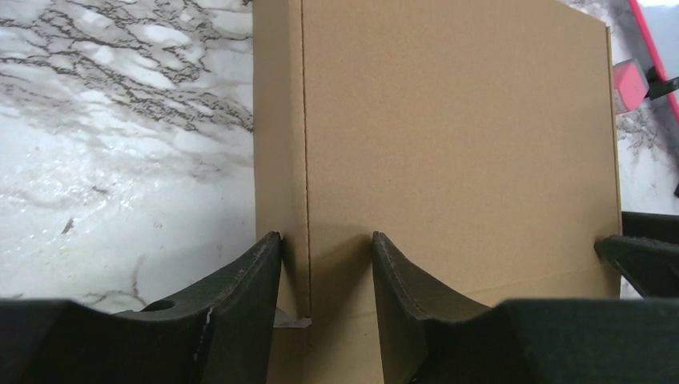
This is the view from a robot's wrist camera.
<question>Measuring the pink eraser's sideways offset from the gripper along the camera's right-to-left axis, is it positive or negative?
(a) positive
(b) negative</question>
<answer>b</answer>
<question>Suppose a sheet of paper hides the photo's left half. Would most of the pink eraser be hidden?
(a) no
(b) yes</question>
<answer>a</answer>
